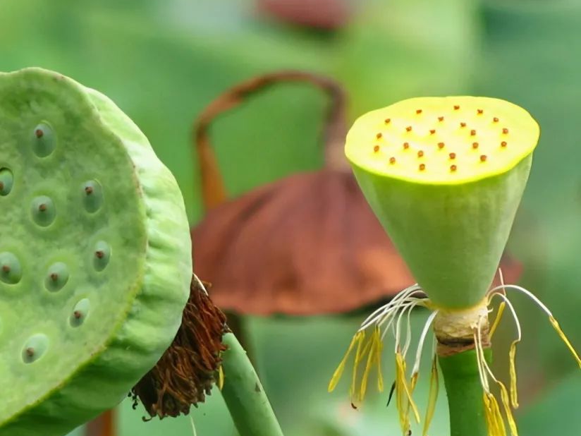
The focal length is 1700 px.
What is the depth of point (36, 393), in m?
0.410
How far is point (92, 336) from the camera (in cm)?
40.8
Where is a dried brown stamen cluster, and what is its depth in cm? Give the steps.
Location: (186, 360)
Opposite edges: (158, 416), (213, 303)
Size in the image = √((213 − 158)² + (416 − 303)²) = 126 px
Real size ≈ 3.2 cm
Depth = focal length × real size ÷ size in the image = 1700 × 3.2 ÷ 126 = 43.2 cm
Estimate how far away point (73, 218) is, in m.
0.428
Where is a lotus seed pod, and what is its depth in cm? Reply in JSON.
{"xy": [10, 269], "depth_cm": 43.6}
